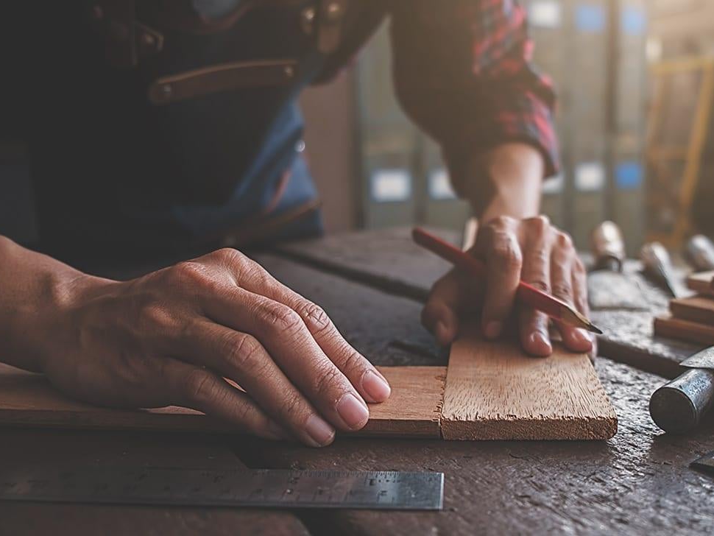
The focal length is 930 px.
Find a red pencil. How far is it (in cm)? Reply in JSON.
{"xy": [522, 289], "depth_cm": 66.5}
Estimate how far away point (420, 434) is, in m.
0.525
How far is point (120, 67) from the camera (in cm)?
85.3
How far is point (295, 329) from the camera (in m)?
0.533
